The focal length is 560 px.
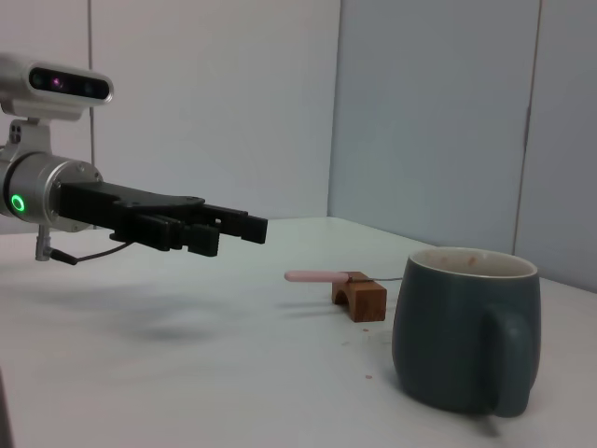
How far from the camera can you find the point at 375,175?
92.8cm

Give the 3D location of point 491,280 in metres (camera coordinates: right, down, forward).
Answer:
(0.103, 0.031, 0.315)

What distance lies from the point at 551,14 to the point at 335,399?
529 mm

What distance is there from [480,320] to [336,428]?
10.2 cm

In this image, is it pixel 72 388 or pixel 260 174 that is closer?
pixel 72 388

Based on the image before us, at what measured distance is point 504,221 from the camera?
72.8 cm

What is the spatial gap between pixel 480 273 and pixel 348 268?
30.5 centimetres

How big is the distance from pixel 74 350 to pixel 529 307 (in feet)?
1.011

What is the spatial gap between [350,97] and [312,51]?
10.0 centimetres

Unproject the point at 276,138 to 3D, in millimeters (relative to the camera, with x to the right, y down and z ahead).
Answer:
(-48, -147, 958)

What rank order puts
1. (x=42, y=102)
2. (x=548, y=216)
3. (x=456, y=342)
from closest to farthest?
(x=456, y=342) < (x=42, y=102) < (x=548, y=216)

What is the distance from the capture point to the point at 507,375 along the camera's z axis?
294 mm

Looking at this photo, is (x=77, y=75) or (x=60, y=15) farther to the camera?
(x=60, y=15)

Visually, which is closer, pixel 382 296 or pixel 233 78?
pixel 382 296

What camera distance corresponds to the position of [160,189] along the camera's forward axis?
0.886 metres

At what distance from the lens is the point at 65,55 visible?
0.789 meters

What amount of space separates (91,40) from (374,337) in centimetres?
60.3

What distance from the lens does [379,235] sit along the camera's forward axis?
0.890m

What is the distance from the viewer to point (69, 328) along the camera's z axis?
0.451 m

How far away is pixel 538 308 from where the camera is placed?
333 mm

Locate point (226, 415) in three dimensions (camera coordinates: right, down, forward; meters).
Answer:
(-0.046, 0.111, 0.330)

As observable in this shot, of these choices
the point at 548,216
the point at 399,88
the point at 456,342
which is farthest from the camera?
the point at 399,88

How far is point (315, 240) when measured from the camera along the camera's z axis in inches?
32.62
